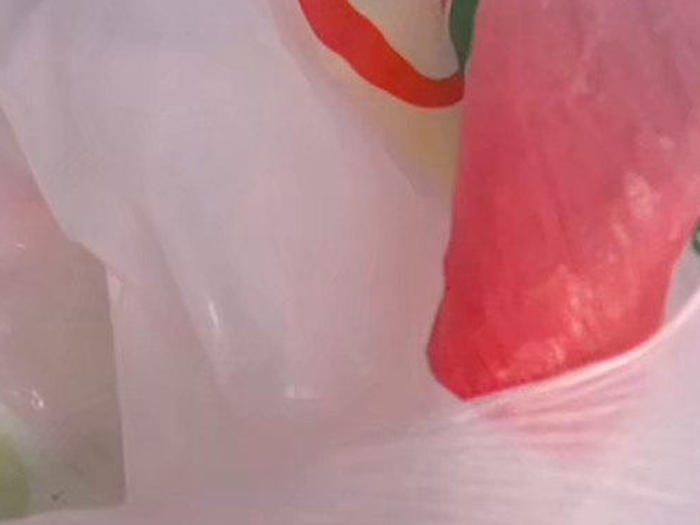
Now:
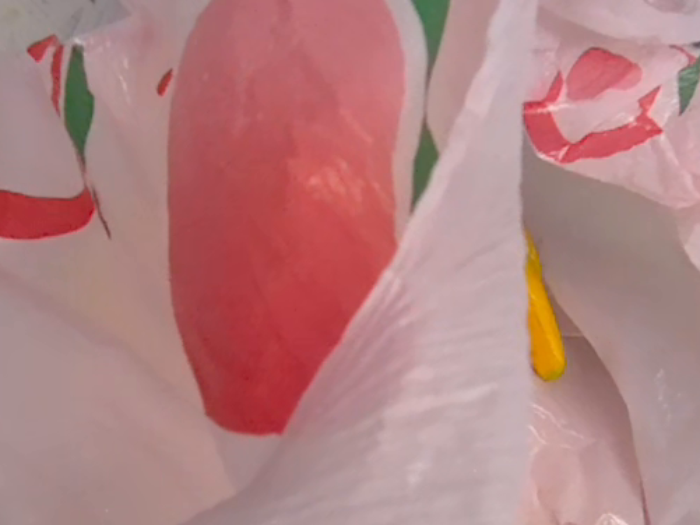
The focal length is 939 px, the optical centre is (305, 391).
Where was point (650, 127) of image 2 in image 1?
out of view
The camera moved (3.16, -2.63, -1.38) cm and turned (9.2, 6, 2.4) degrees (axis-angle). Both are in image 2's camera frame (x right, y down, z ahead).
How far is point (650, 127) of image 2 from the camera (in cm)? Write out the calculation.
Same point in image 1: out of view, so can't triangulate
Depth: about 22.2 cm
